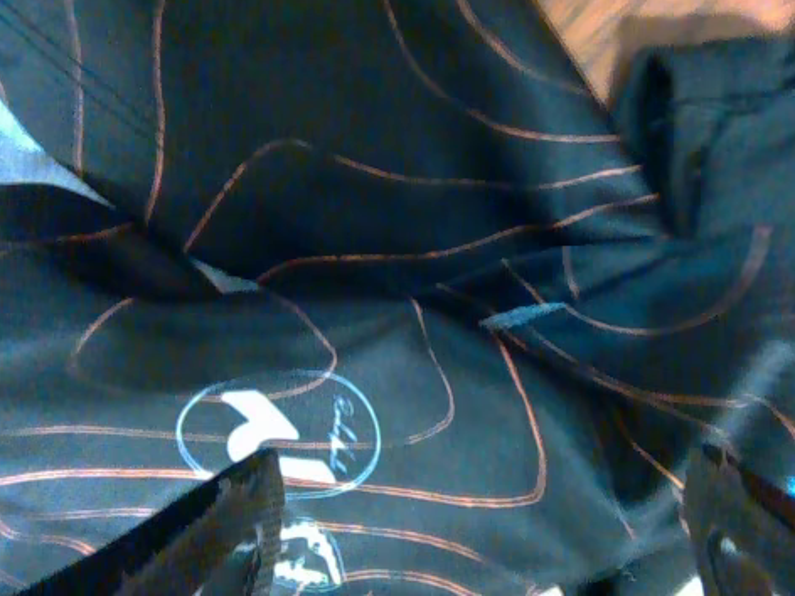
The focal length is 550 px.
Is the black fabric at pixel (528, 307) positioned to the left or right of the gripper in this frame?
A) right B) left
A
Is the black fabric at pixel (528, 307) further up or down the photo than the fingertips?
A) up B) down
A
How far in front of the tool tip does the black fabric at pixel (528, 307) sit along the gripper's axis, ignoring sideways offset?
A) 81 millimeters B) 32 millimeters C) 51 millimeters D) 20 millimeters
C
